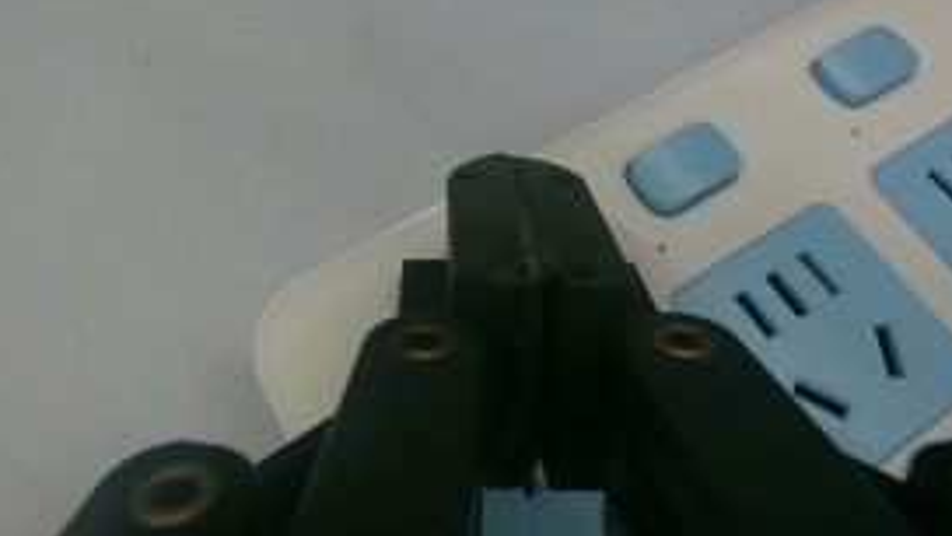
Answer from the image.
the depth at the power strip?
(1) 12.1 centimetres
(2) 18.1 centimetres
1
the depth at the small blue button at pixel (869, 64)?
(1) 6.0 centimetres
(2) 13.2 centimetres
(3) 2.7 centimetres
2
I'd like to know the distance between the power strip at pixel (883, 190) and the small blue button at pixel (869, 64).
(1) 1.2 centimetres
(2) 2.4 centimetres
2
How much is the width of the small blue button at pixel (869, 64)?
1.0 centimetres
